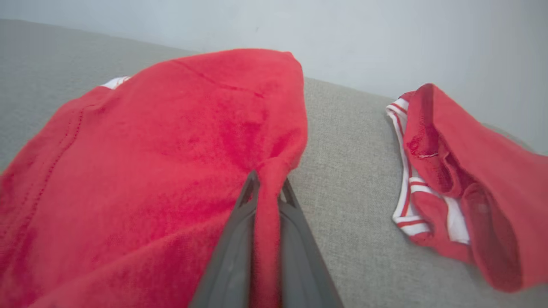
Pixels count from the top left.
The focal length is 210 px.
Operator: Which of the point at (x=99, y=53) and the point at (x=361, y=261) is at the greater distance from the camera?
Robot: the point at (x=99, y=53)
Operator: Would the point at (x=439, y=193) be farther from the viewpoint than the point at (x=108, y=55)? Yes or no?
Robot: no
